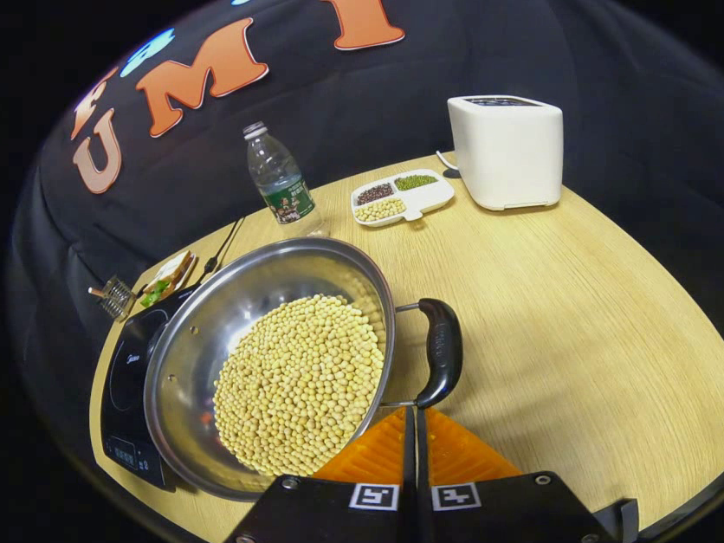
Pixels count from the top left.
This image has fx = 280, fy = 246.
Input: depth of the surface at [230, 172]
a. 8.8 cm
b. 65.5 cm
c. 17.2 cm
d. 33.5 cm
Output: b.
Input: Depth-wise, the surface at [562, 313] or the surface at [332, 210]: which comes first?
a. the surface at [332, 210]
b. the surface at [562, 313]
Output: b.
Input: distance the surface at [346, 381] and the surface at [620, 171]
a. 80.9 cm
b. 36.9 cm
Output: a.
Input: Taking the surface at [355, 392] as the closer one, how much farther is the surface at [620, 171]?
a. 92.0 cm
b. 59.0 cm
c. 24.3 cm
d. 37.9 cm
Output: c.
